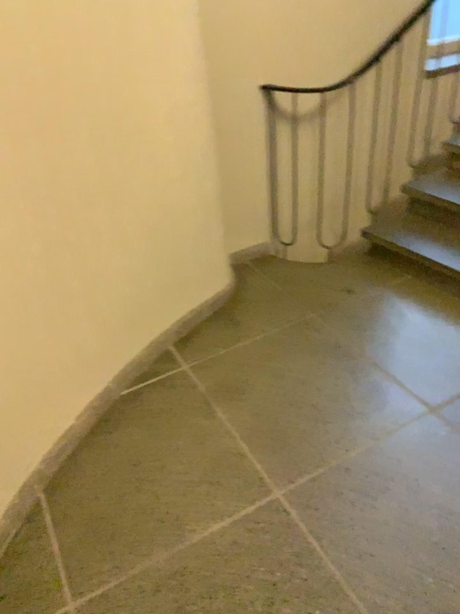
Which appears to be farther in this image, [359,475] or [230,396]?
[230,396]

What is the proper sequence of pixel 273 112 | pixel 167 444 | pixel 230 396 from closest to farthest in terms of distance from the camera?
pixel 167 444, pixel 230 396, pixel 273 112

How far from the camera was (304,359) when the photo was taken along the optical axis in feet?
7.09

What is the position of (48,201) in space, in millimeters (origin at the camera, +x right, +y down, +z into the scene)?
(-547, -299, 1526)

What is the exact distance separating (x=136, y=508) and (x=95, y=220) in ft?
3.15

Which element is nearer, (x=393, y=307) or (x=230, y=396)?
(x=230, y=396)

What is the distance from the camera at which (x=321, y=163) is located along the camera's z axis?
2.82 m

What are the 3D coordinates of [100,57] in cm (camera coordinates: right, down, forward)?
(-40, -76, 158)

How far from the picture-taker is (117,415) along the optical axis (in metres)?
1.97

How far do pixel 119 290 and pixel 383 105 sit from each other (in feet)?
6.22

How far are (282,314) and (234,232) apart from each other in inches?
21.9

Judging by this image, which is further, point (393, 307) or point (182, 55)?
point (393, 307)

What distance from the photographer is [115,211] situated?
1804 millimetres

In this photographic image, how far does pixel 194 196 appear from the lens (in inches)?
83.9

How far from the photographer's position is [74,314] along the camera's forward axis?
1732 mm

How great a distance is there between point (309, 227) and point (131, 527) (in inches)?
76.8

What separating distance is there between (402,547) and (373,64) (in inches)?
91.1

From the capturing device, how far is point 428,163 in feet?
10.7

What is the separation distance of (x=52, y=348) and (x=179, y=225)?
2.47 ft

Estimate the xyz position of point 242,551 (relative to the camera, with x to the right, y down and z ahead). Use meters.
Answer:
(0.04, 0.73, 1.47)

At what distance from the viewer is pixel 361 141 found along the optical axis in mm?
2896

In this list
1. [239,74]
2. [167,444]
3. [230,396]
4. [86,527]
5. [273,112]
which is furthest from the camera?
[273,112]

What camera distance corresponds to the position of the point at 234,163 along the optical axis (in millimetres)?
2574
